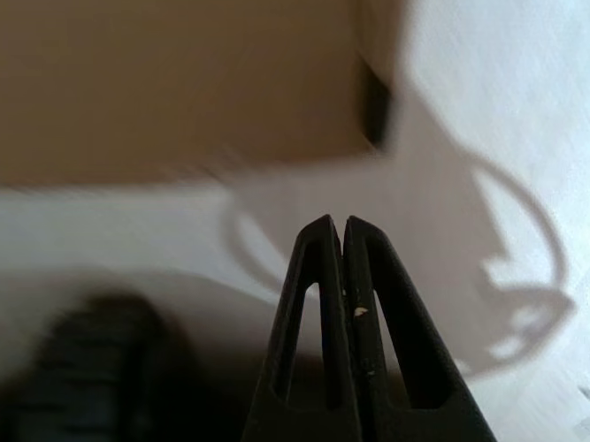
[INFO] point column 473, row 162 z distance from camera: 31 centimetres
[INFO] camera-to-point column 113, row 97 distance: 24 centimetres
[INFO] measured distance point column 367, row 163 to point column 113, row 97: 14 centimetres
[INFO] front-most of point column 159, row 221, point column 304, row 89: Point column 304, row 89
